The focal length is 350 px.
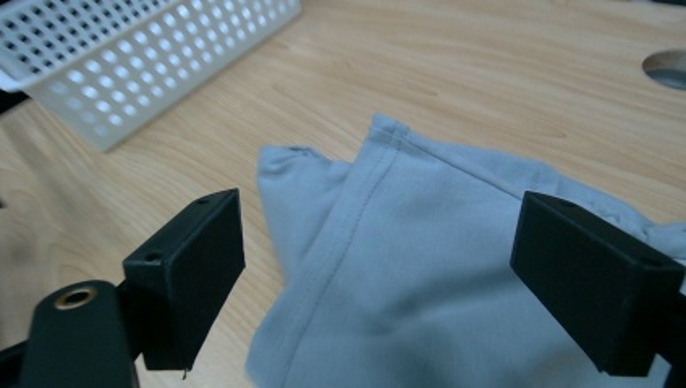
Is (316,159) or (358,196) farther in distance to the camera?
(316,159)

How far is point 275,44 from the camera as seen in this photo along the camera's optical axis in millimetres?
382

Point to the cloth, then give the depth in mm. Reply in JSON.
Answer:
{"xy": [421, 267], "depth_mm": 197}

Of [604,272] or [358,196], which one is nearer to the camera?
[604,272]

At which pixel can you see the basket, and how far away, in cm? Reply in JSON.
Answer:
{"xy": [120, 47], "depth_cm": 28.9}

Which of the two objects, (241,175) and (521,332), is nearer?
(521,332)

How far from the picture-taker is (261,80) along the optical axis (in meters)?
0.35

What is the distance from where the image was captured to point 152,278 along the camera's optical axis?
6.3 cm

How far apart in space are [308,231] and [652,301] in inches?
7.02

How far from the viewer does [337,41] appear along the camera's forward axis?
364 millimetres

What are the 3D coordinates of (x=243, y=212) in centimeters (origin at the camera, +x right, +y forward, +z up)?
(-7.0, 24.9, -1.3)

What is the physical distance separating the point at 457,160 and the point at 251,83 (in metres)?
0.22

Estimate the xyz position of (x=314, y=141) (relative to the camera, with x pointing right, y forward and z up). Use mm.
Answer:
(-21, 280, 43)

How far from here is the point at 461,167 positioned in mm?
230

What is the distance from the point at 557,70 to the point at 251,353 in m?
0.30

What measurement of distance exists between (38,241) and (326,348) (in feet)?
0.80

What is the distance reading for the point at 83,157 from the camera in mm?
323

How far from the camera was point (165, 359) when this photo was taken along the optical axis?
68 millimetres

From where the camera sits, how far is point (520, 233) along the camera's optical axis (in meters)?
0.10
